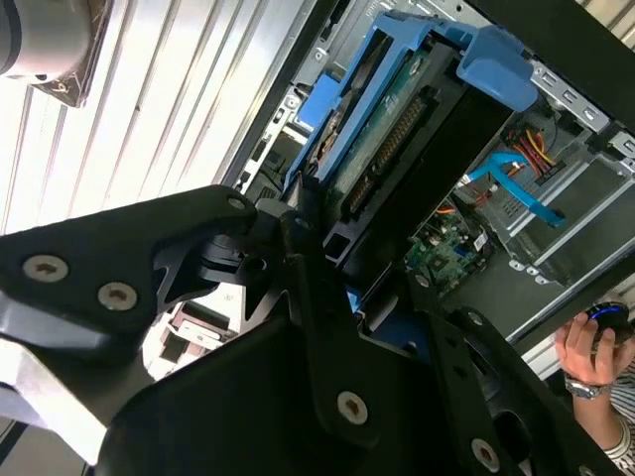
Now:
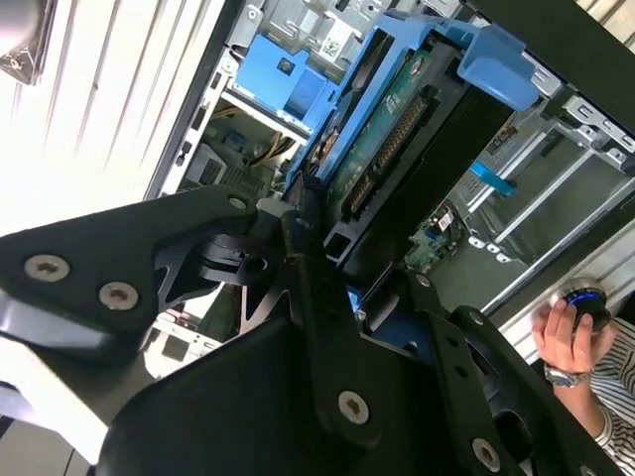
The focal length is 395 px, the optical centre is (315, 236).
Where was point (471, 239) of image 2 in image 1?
[512, 262]
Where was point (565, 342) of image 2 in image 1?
[585, 354]
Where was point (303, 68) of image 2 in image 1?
hidden
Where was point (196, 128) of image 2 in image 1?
[256, 159]
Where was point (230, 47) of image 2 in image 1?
[295, 85]
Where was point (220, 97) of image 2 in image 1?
[281, 131]
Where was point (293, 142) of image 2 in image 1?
hidden
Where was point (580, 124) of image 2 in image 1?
[624, 157]
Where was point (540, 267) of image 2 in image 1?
[577, 289]
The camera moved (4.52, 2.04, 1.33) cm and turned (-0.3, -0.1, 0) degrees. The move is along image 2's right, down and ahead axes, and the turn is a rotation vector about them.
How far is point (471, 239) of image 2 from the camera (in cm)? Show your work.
Match in image 1: (512, 262)
Lens distortion: small
With the camera's turn undone = (512, 262) rotated by (0.3, 0.1, 0) degrees = (513, 260)
Disparity in x = 513 - 471 = 42 px
Pixels from centre = 513 - 315 = 198 px
Depth = (focal length × move right - pixels from centre × move ahead) / disparity = (395 × 4.52 - 198 × 1.33) / 42 = (1785.4 - 263.34) / 42 = 1522.06 / 42 = 36.2 cm
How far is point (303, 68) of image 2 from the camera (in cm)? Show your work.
Match in image 1: hidden, so can't triangulate
Estimated depth ≈ 27.7 cm
